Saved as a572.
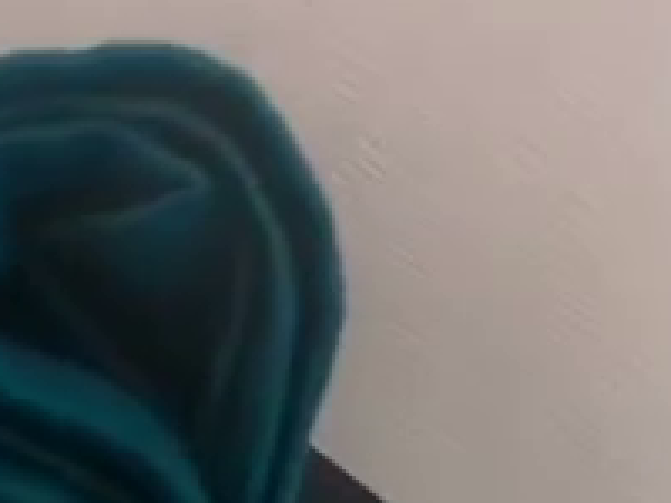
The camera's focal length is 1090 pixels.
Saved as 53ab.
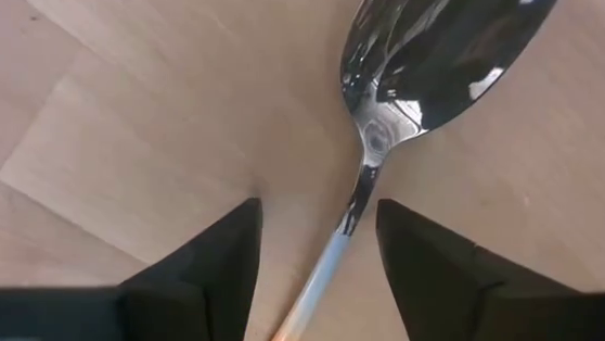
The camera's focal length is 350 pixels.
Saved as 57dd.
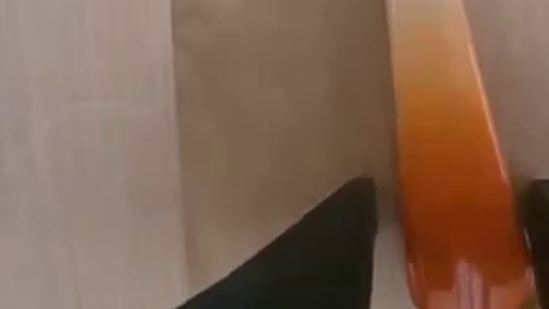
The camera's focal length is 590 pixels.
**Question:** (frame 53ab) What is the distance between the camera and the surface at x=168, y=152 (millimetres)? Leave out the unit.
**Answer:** 84

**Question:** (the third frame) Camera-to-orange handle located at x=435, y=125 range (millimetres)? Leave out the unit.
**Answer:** 88

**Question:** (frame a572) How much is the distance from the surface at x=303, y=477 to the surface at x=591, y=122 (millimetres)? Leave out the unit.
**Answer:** 74

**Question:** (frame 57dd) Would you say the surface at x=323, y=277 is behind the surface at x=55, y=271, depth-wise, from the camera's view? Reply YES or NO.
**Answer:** NO

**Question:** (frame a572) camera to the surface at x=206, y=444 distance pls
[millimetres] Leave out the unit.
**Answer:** 92

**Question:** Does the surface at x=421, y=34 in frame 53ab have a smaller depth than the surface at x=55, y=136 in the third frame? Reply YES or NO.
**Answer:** YES

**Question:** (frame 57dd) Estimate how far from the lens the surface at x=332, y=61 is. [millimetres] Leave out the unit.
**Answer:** 86

